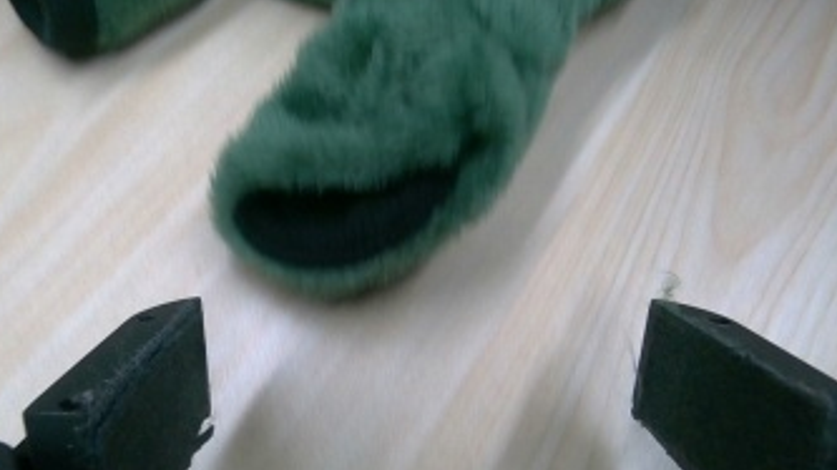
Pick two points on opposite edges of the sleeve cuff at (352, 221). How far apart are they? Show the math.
Physical size ≈ 4.0 cm
Endpoints: (244, 236), (433, 210)
Apparent size = √((433 - 244)² + (236 - 210)²) = 191 px
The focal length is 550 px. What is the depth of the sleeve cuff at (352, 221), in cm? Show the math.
Depth = focal length × physical size / apparent size = 550 × 4.0 / 191 = 11.5 cm
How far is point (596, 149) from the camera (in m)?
0.139
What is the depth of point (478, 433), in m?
0.112
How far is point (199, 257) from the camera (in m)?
0.129
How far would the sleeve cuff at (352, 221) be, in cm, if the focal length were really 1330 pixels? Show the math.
Depth = focal length × physical size / apparent size = 1330 × 4.0 / 191 = 27.9 cm
